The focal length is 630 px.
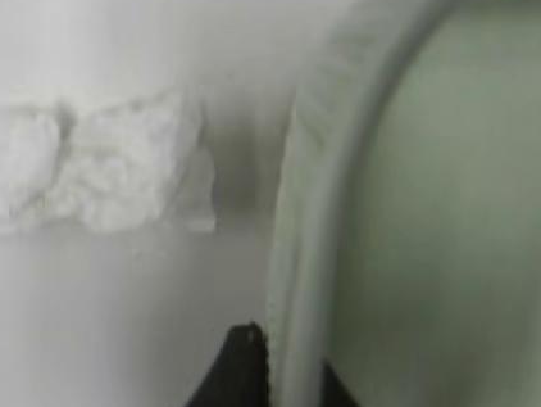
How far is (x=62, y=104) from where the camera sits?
18.5cm

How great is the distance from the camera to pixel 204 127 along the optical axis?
192 mm

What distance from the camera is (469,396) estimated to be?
18.6 cm

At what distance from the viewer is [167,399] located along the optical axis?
0.22 meters

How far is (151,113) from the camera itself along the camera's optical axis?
7.25 inches

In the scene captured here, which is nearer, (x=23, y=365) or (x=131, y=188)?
(x=131, y=188)

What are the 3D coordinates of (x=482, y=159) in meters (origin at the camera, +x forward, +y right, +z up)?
(0.167, 0.056, 0.011)

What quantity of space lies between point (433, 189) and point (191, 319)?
0.09m

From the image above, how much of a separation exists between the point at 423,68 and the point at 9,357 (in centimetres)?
15.7

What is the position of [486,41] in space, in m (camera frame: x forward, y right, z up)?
(0.161, 0.054, 0.041)

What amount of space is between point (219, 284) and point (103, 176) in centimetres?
5.6

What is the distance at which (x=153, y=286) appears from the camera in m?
0.21

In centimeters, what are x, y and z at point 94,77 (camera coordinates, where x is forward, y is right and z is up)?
(18.5, -5.2, 3.7)

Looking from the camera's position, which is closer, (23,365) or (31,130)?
(31,130)

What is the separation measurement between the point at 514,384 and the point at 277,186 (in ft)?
0.30

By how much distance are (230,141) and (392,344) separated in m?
0.08

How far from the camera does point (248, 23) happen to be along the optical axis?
0.19 meters

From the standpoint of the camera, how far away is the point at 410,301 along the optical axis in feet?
0.58

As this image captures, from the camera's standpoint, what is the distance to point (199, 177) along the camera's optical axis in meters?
0.19

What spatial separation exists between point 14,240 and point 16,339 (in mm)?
34
